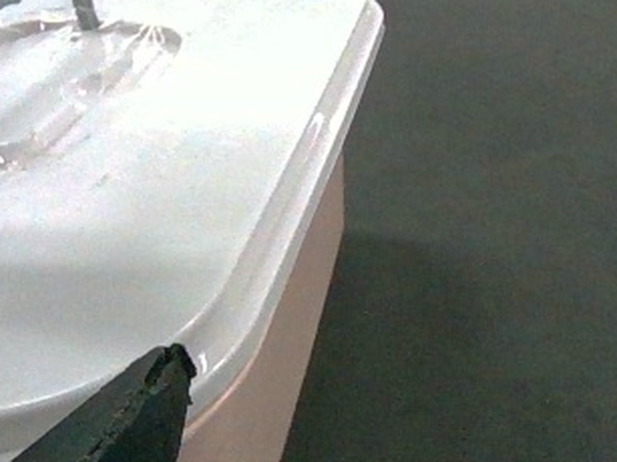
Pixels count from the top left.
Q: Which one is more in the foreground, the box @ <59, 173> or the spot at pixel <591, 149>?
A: the box @ <59, 173>
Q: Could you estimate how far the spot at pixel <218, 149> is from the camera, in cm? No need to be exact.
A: roughly 29 centimetres
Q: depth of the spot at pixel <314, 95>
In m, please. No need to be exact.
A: roughly 0.32 metres
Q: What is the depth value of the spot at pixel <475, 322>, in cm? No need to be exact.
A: roughly 43 centimetres
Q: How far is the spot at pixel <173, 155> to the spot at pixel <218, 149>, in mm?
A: roughly 15 millimetres
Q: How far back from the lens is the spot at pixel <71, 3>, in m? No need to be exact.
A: roughly 0.41 metres
